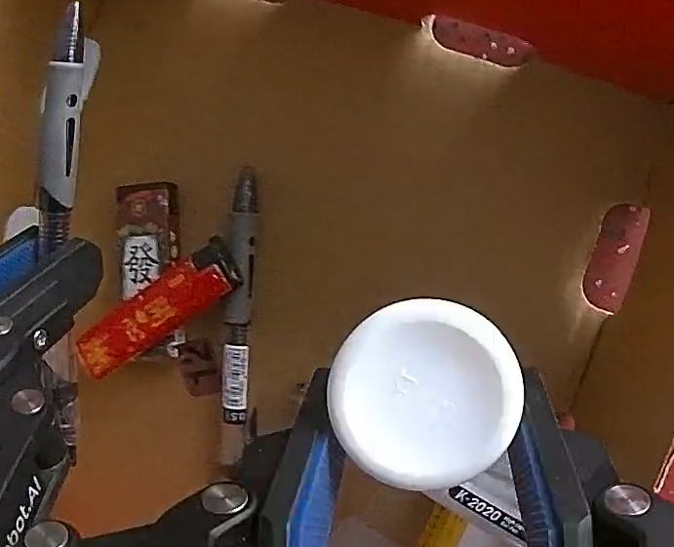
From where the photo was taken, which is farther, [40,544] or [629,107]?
[629,107]

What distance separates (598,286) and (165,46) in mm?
191

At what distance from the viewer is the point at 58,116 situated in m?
0.144

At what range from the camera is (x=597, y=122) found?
0.192 m

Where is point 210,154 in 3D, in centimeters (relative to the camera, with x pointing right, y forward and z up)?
(-4.9, 22.5, 4.5)

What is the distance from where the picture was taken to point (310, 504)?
0.094 metres

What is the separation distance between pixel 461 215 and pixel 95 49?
17.1cm

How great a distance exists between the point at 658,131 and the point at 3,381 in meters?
0.211

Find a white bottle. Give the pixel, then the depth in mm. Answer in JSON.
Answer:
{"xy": [424, 394], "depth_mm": 100}

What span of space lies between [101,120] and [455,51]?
147mm

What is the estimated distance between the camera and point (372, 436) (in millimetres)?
101

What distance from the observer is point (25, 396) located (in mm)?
104

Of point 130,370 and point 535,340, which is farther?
point 130,370

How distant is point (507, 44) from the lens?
197 millimetres

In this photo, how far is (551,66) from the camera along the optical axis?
19.4cm

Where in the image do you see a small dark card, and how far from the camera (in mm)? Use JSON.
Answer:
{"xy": [144, 238], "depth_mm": 220}

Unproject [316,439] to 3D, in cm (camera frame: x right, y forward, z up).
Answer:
(-0.4, 10.7, -3.0)

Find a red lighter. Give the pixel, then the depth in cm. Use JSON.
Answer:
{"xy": [154, 311], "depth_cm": 20.9}

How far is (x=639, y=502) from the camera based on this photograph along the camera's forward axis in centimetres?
8.2
